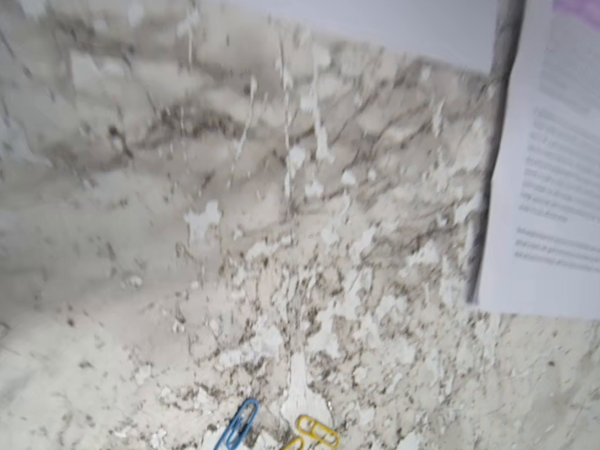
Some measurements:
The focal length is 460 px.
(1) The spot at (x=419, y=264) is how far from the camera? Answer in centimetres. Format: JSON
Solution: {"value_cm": 24.0}
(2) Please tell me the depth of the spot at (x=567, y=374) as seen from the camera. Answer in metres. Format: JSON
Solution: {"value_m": 0.333}
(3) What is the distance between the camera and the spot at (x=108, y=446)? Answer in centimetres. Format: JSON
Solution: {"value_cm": 14.8}
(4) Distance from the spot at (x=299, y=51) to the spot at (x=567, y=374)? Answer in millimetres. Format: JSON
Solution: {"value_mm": 280}
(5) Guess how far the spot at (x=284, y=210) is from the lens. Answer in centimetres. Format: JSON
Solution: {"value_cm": 19.1}
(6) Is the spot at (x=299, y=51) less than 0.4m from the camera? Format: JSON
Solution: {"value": true}
